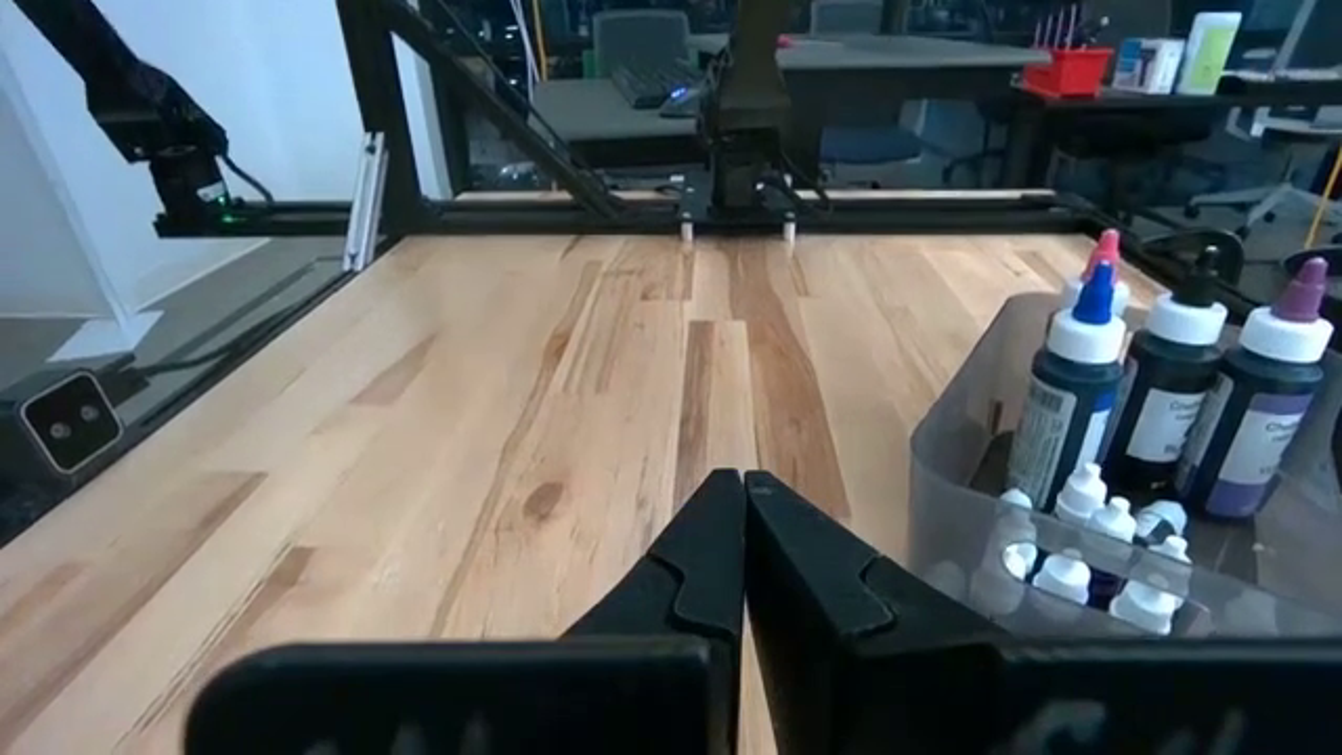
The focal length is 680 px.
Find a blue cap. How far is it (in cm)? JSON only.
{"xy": [1093, 311], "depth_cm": 28.0}
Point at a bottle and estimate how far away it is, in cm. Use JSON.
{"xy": [1074, 370], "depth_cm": 28.2}
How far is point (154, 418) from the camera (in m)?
0.41
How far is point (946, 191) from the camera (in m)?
0.81
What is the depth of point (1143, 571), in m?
0.22
